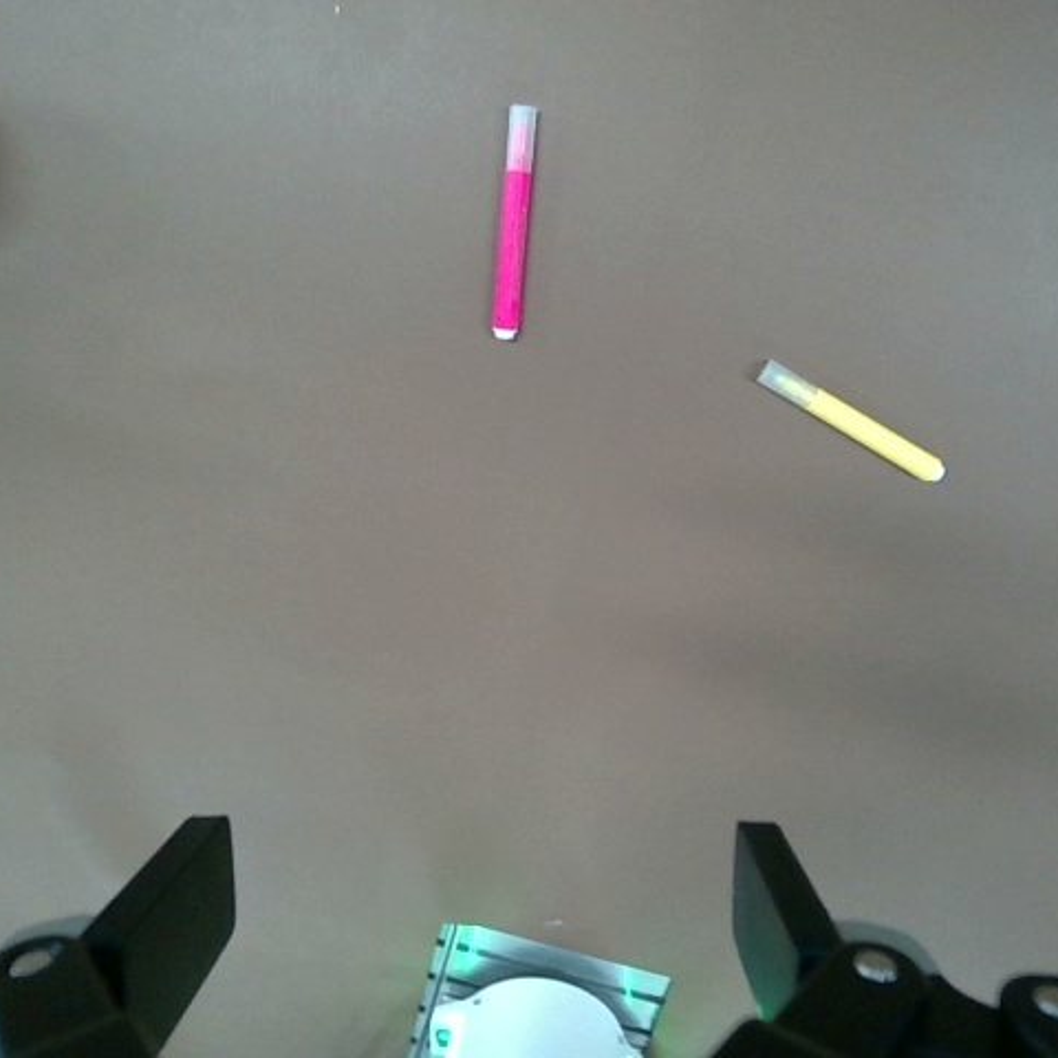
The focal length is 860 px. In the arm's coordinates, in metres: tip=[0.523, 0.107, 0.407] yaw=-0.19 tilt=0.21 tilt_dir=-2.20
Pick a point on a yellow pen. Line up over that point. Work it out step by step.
Yellow pen: pixel (776, 375)
Where the gripper would land: (583, 432)
Gap right in the image ≈ 0.120 m
Gap up in the image ≈ 0.037 m
Image right, in the arm's axes = (cos(yaw), sin(yaw)) = (cos(-0.19), sin(-0.19)) = (0.982, -0.189)
Image up, in the arm's axes = (-sin(yaw), cos(yaw)) = (0.189, 0.982)
Move = gap right × image right + gap up × image up = 0.120 × (0.982, -0.189) + 0.037 × (0.189, 0.982) = (0.125, 0.014) m
Target = tip + move = (0.523, 0.107) + (0.125, 0.014) = (0.648, 0.121) m
Length of the move = √(0.125² + 0.014²) = 0.126 m
Already lined up (within 0.02 m)? 0.126 ≥ 0.02, so no
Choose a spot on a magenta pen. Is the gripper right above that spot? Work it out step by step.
Magenta pen: pixel (523, 115)
Where the gripper would land: (583, 432)
Gap right in the image ≈ -0.034 m
Gap up in the image ≈ 0.187 m
Image right, in the arm's axes = (cos(yaw), sin(yaw)) = (cos(-0.19), sin(-0.19)) = (0.982, -0.189)
Image up, in the arm's axes = (-sin(yaw), cos(yaw)) = (0.189, 0.982)
Move = gap right × image right + gap up × image up = -0.034 × (0.982, -0.189) + 0.187 × (0.189, 0.982) = (0.002, 0.190) m
Target = tip + move = (0.523, 0.107) + (0.002, 0.190) = (0.525, 0.297) m
Length of the move = √(0.002² + 0.190²) = 0.190 m
Lined up (within 0.02 m)? 0.190 ≥ 0.02, so no
